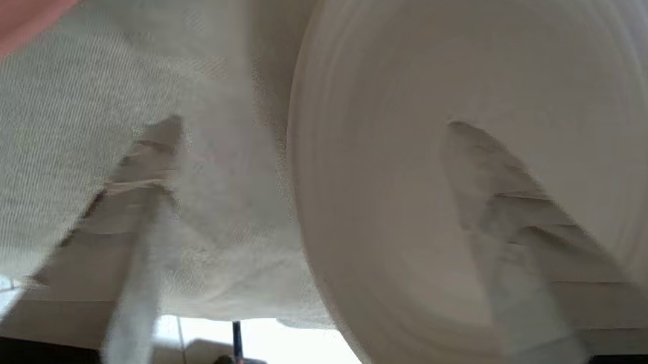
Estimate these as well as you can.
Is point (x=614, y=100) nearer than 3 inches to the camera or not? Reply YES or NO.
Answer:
NO
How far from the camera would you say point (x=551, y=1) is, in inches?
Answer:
~7 inches
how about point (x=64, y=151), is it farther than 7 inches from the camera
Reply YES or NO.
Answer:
NO
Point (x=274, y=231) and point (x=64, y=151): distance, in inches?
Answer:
~3 inches
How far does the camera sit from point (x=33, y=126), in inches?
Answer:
~5 inches
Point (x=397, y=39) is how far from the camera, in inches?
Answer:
~6 inches
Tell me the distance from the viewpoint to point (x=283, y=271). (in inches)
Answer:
~7 inches
